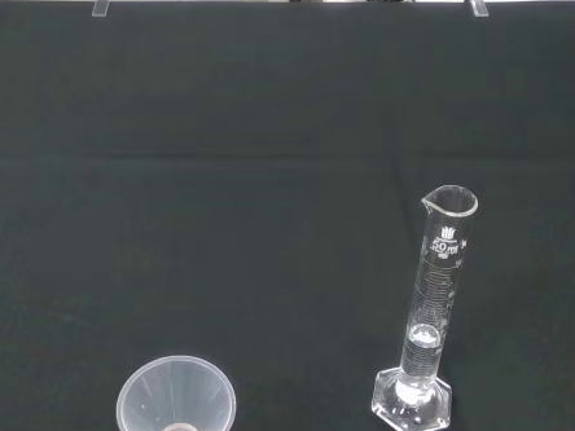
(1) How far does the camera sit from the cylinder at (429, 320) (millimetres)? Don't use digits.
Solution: five hundred nineteen millimetres
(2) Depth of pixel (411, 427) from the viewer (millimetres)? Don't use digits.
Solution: five hundred seventy millimetres
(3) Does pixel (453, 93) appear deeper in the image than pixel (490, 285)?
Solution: yes
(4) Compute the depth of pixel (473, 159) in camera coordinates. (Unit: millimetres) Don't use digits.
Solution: eight hundred five millimetres
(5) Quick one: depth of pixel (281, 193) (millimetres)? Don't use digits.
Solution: seven hundred fifty-eight millimetres
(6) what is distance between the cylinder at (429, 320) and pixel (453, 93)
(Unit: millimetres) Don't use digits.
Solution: four hundred thirty-eight millimetres
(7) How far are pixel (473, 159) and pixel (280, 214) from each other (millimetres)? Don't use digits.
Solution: two hundred fifteen millimetres
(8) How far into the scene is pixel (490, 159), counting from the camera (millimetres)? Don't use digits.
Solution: eight hundred six millimetres
